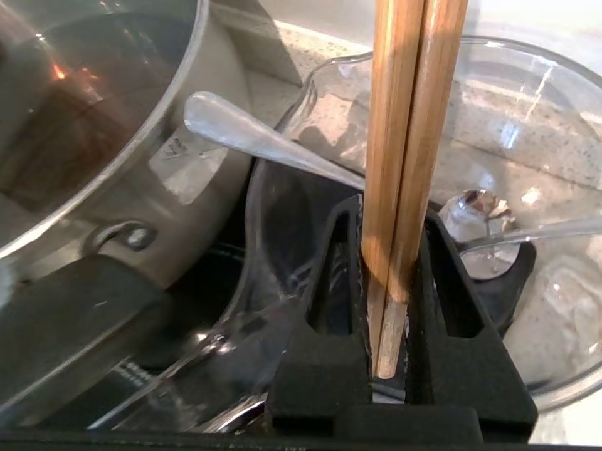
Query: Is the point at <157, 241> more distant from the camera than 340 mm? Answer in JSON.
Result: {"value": false}
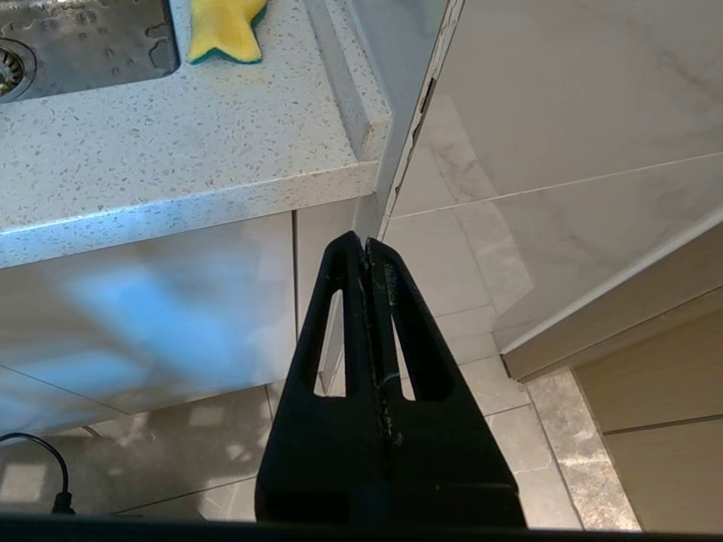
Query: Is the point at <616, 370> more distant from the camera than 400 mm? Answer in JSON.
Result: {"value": true}
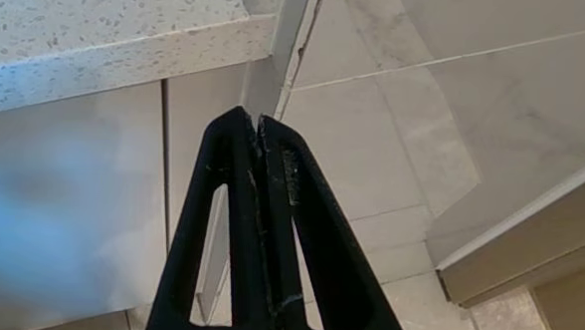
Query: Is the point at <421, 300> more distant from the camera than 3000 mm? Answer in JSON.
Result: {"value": false}
